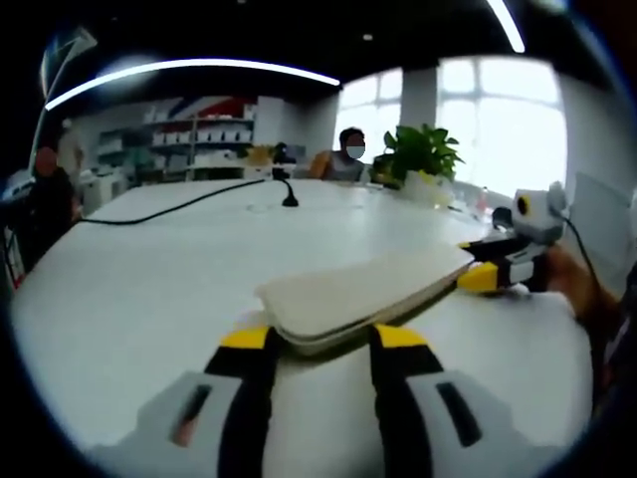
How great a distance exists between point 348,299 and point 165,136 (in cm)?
519.8

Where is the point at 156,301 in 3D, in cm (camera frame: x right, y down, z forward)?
(-13.3, 5.1, 11.9)

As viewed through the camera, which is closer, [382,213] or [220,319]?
[220,319]

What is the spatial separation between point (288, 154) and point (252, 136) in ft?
5.545

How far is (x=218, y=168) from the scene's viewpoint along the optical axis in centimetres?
265.2

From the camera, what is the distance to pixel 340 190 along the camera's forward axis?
0.808 metres

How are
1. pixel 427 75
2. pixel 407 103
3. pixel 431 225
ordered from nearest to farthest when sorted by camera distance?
pixel 431 225 < pixel 427 75 < pixel 407 103

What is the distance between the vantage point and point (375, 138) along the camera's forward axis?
3.136m

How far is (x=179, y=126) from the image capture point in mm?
3326

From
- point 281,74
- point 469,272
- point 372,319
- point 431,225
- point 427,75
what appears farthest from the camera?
point 281,74

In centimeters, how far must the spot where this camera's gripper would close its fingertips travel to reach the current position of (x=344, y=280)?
3.2

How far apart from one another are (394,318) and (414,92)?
3.287 m

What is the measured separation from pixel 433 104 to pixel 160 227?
307.1 cm

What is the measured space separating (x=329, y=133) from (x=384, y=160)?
3.630 metres

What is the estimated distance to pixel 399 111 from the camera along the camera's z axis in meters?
2.604

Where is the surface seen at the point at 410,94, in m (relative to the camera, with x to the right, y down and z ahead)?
(1.263, -2.091, 2.345)

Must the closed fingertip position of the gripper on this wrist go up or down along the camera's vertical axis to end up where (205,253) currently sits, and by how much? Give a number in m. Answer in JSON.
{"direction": "up", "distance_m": 0.032}

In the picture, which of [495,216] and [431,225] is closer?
[431,225]

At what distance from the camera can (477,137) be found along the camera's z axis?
67.91 inches

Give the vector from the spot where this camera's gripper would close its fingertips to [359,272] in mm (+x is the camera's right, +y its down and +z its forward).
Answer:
(30, -23, 33)

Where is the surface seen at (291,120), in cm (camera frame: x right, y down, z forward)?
(-85.1, -293.7, 468.0)

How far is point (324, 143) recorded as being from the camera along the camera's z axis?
4.280m

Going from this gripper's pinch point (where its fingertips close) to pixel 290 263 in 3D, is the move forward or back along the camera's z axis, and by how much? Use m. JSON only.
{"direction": "forward", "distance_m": 0.090}

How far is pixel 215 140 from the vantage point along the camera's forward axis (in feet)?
12.782

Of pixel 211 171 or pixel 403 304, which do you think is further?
pixel 211 171

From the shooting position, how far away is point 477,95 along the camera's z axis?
153.3 cm

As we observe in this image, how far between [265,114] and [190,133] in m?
1.868
